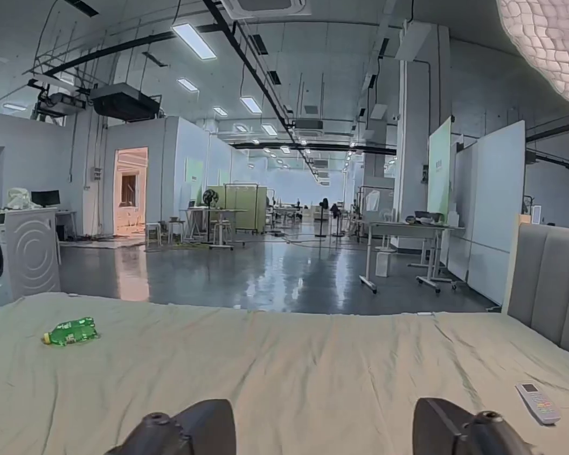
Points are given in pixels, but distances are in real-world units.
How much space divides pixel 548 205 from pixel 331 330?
29.447 ft

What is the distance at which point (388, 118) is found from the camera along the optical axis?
22.900 feet

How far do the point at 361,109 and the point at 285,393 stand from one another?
7981 millimetres

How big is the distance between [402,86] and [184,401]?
21.747ft

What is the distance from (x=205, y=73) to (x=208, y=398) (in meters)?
8.15

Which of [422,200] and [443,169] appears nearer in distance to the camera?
[443,169]

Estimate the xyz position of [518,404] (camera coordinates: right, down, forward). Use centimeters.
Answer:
(44.7, 33.1, 39.8)

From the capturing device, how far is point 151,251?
5315 mm

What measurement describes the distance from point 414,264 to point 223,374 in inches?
180.37

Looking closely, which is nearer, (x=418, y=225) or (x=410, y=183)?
(x=418, y=225)

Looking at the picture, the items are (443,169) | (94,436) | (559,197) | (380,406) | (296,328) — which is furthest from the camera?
(559,197)

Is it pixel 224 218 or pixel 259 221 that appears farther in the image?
pixel 259 221

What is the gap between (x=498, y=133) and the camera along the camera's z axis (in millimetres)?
2511

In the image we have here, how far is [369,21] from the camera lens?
5.38 metres

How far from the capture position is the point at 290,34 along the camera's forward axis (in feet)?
20.32

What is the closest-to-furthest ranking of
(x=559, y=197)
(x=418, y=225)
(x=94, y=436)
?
(x=94, y=436)
(x=418, y=225)
(x=559, y=197)

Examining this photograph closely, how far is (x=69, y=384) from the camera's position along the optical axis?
1.580 ft

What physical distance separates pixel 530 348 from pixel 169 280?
3.56 meters

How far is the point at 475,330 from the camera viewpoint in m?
0.78

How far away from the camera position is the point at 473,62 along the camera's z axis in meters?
5.55

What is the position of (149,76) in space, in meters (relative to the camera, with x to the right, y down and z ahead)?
(-3.388, -3.793, 6.666)

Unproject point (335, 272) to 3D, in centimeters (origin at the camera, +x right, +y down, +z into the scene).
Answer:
(67.2, 59.0, 393.8)

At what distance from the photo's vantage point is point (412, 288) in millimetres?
3191
